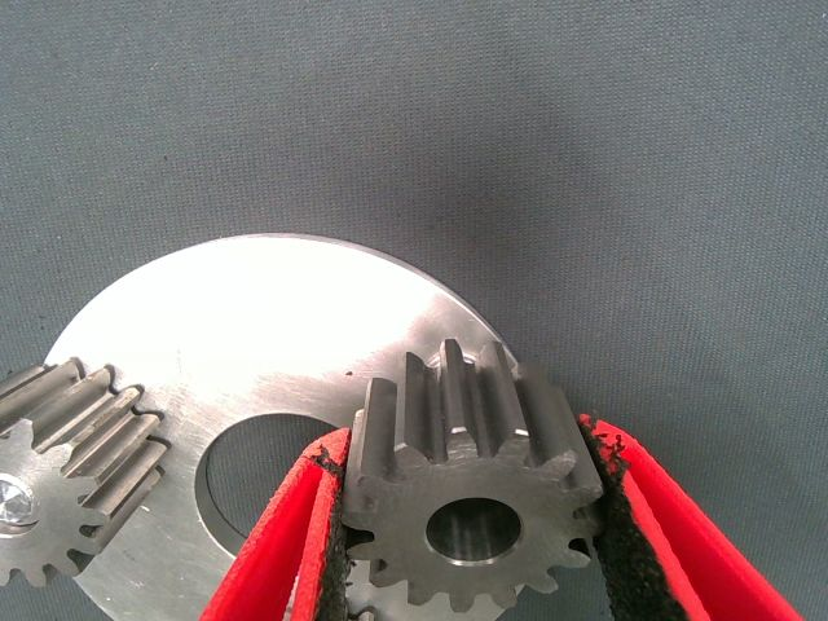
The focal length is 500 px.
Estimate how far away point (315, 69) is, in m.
0.102
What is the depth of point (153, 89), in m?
0.104
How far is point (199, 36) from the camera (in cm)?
10.1
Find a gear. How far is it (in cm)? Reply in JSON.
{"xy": [79, 453], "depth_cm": 9.7}
